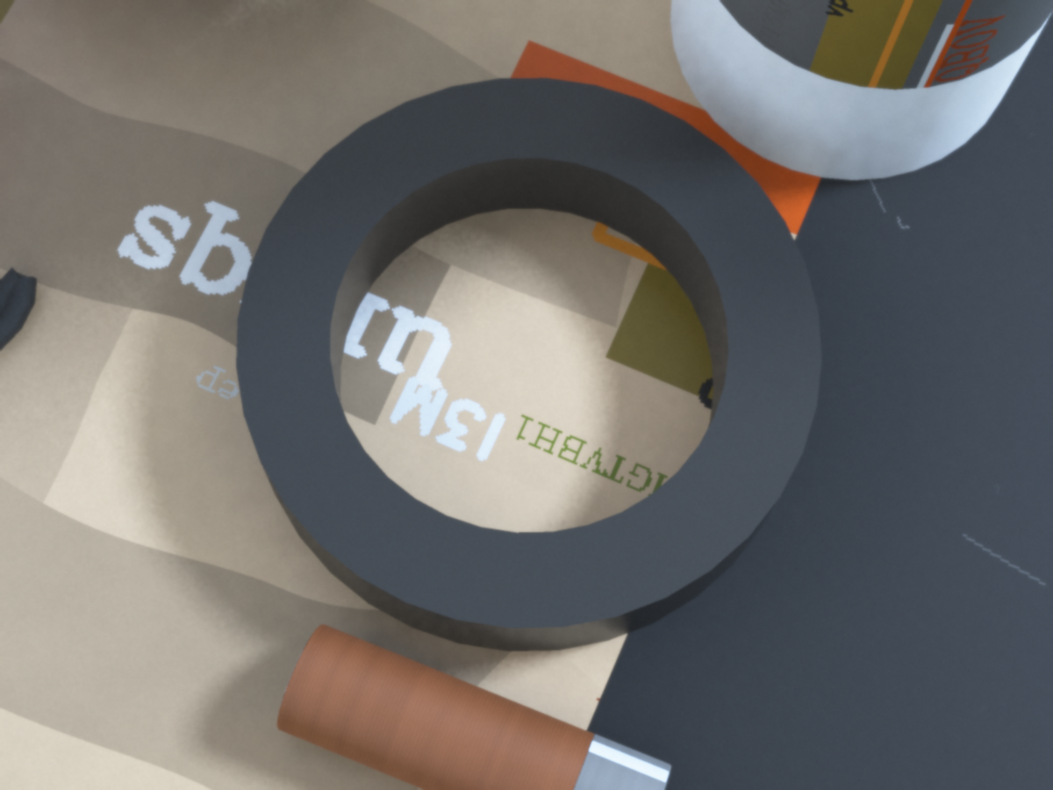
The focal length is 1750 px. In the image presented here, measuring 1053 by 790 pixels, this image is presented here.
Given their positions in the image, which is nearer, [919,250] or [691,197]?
[691,197]

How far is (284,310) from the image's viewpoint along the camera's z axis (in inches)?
13.13

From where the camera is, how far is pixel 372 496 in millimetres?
322

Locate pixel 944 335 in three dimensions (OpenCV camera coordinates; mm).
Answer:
(86, -12, 361)

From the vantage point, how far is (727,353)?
334 mm

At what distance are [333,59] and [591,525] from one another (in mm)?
124

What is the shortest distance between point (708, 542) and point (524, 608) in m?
0.036

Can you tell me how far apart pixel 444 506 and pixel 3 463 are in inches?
3.48

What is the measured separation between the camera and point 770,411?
329 mm

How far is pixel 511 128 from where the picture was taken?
347mm

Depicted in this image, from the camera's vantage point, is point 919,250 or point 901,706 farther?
point 919,250

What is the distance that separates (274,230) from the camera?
0.339 metres

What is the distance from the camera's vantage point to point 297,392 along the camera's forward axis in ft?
1.077

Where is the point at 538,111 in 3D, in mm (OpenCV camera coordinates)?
(2, -57, 348)

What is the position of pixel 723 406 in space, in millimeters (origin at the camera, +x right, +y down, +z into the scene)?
(37, 2, 329)

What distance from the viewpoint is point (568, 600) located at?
317 millimetres

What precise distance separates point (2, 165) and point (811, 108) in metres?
0.169

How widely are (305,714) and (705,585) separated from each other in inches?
3.13

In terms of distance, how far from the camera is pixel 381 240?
34.8 centimetres

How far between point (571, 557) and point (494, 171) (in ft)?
0.267
